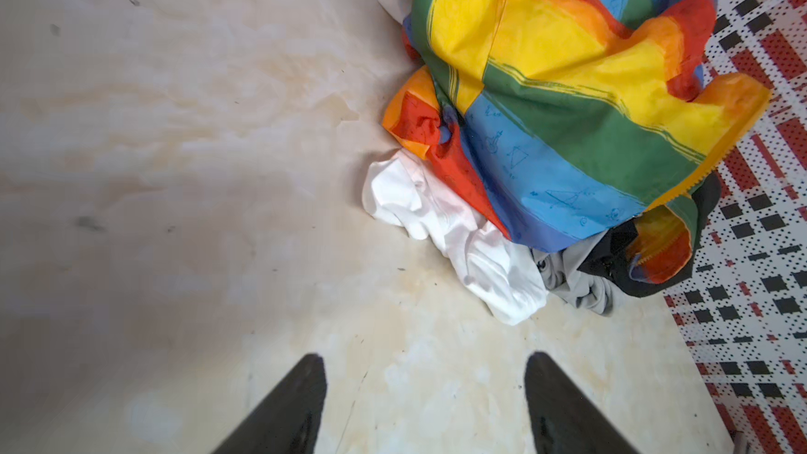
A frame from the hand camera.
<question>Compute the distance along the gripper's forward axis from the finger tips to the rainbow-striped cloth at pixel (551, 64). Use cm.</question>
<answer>19.3</answer>
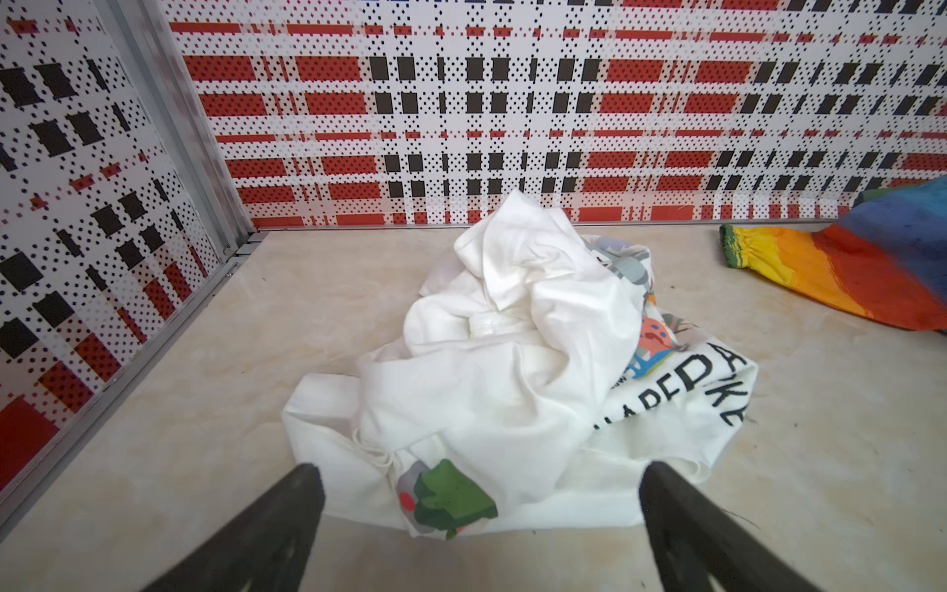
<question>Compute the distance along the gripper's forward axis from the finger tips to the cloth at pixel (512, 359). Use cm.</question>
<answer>7.7</answer>
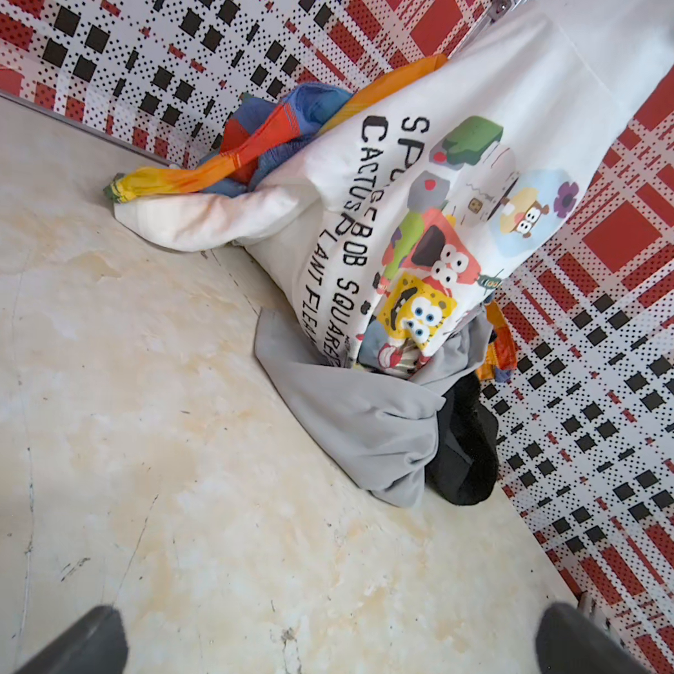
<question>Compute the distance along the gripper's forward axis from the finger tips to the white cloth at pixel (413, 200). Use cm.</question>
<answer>35.8</answer>
